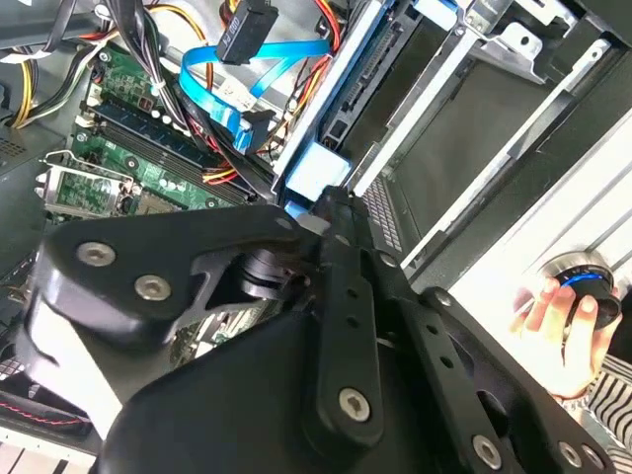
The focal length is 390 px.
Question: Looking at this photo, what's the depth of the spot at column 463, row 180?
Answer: 23.0 cm

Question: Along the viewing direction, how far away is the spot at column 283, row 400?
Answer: 6.5 cm

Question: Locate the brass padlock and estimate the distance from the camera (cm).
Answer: I don't see the brass padlock anywhere in the frame.

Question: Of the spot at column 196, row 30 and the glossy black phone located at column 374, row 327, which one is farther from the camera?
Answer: I'd need a view that shows the glossy black phone, and this one doesn't.

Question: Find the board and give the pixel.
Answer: column 148, row 170

